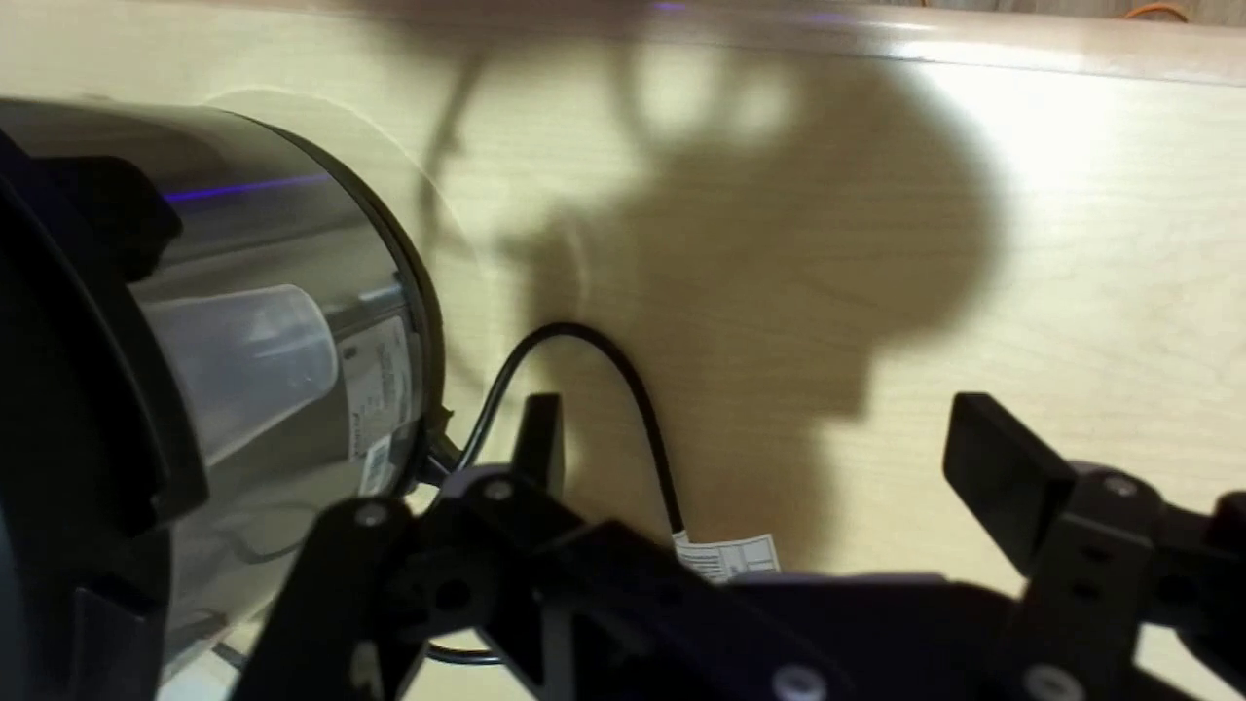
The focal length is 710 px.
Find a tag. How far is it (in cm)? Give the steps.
Pixel: (374, 349)
Edge pixels: (372, 327), (382, 438)
Size in the image = sqrt((382 - 372)^2 + (438 - 327)^2) = 111 px
Real size ≈ 5.7 cm
Distance from the camera = focal length * real size / size in the image = 710 * 5.7 / 111 = 36.5 cm
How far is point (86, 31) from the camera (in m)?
0.444
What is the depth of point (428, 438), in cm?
41.5
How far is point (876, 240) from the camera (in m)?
0.357
